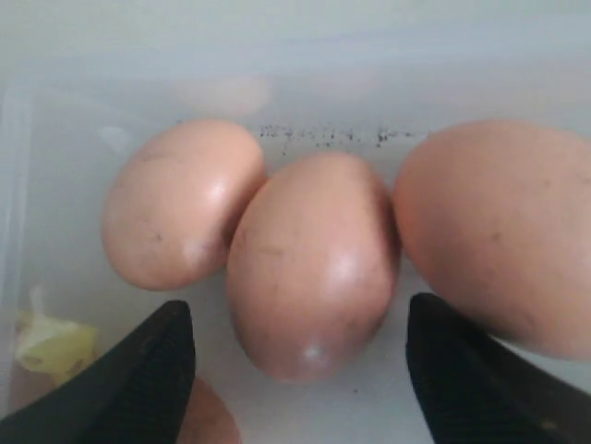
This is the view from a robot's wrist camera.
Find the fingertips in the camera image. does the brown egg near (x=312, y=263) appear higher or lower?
higher

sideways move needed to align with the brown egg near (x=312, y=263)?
0.1 inches to the right

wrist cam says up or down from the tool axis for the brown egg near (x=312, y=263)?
up

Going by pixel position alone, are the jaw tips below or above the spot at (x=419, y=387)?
above

